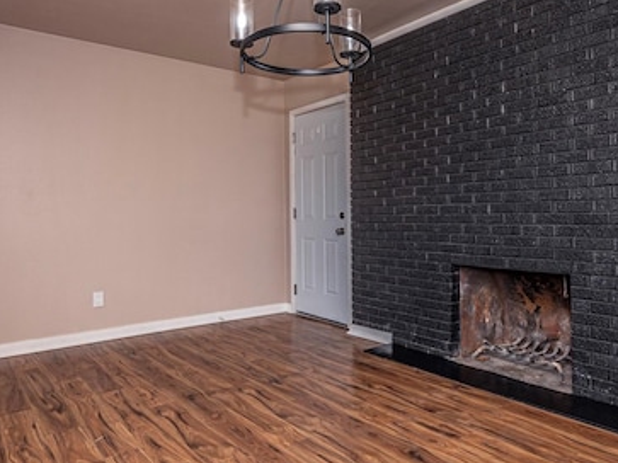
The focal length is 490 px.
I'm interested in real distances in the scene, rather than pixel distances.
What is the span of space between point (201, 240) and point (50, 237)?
4.25 ft

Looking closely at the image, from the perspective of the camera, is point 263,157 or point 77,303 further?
point 263,157

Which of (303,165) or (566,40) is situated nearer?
(566,40)

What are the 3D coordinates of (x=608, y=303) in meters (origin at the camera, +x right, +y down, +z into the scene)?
(1.60, 0.38, 2.59)

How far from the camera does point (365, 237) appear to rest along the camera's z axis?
13.6ft

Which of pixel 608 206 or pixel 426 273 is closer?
pixel 608 206

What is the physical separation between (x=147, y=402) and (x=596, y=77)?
10.1 feet

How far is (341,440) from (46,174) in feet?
10.3

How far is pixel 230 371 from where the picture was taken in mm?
3369

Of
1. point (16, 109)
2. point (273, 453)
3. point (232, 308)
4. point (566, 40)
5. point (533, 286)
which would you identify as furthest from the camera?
point (232, 308)

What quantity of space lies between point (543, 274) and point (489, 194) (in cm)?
60

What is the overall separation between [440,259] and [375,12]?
185 cm

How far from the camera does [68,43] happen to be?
4.06m

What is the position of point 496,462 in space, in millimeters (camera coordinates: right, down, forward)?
(795, 971, 2105)

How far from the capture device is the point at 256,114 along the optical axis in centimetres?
513

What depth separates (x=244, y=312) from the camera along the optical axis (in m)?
5.04

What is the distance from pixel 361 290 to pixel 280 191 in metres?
1.64

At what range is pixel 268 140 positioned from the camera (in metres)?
5.20

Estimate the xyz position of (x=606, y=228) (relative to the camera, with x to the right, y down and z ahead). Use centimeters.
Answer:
(159, -2, 258)

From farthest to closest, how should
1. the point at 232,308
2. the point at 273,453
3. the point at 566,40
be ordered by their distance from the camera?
the point at 232,308
the point at 566,40
the point at 273,453

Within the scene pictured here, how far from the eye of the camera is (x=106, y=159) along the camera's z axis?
4272 millimetres

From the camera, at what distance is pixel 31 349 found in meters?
3.96

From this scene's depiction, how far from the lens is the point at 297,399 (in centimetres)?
286
